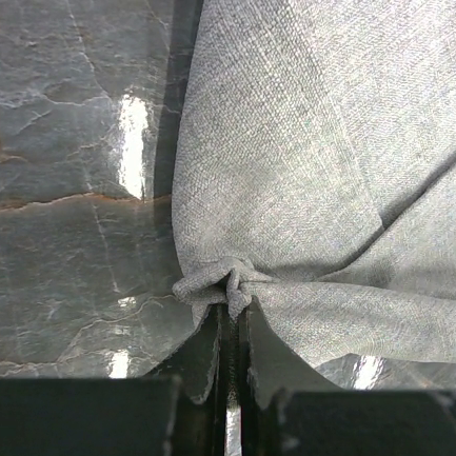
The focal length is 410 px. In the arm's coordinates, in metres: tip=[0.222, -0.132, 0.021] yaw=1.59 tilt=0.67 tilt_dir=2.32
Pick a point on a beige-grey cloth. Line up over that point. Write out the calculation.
Beige-grey cloth: at (369, 144)
Going straight down, the gripper lands at: (217, 288)
Error right in the picture ≈ 0.071 m
Error up in the picture ≈ 0.048 m
Picture right, in the arm's axes = (cos(yaw), sin(yaw)) = (cos(1.59), sin(1.59)) = (-0.019, 1.000)
Picture up, in the arm's axes = (-sin(yaw), cos(yaw)) = (-1.000, -0.019)
Move = error right * picture right + error up * picture up = 0.071 * (-0.019, 1.000) + 0.048 * (-1.000, -0.019) = (-0.049, 0.070) m
Goal = tip + move = (0.222, -0.132) + (-0.049, 0.070) = (0.173, -0.062) m
Distance to move = sqrt((-0.049)^2 + 0.070^2) = 0.085 m
Lined up already (within 0.02 m)? 0.085 >= 0.02, so no
